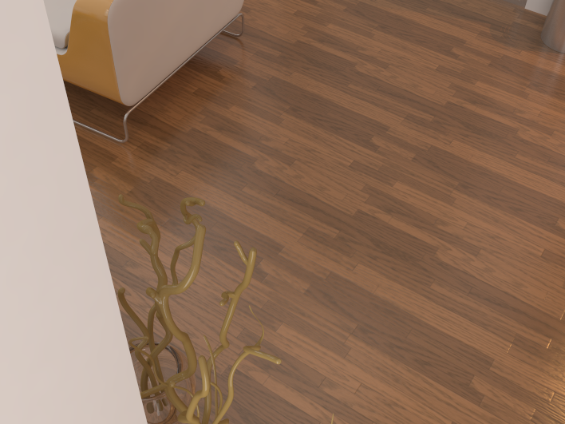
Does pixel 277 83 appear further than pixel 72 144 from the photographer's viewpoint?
Yes

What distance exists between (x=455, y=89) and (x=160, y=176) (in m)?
1.39

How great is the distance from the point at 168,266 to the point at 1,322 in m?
1.85

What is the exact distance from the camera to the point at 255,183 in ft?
9.00

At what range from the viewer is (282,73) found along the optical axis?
322 cm

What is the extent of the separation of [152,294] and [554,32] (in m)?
2.90

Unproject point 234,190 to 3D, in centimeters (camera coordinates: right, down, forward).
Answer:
(-18, -8, 272)

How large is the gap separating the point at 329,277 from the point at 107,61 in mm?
1116

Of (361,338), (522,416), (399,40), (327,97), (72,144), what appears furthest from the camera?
(399,40)

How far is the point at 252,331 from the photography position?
229 cm

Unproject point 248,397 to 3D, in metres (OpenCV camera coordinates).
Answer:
(-0.10, 0.55, 2.14)

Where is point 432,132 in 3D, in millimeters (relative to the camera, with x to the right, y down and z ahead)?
(637, -338, 2973)

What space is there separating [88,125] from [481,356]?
179cm

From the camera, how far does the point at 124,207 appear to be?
8.68ft

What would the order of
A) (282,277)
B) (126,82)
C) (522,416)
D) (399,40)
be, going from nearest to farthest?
1. (522,416)
2. (282,277)
3. (126,82)
4. (399,40)

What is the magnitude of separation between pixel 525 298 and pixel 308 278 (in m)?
0.74

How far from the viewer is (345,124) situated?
2.99 metres

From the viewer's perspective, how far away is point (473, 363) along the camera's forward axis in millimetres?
2231

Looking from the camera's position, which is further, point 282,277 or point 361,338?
point 282,277

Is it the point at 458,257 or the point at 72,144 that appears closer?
the point at 72,144

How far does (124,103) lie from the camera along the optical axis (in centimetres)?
271

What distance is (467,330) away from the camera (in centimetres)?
231

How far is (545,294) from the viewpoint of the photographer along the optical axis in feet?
7.93
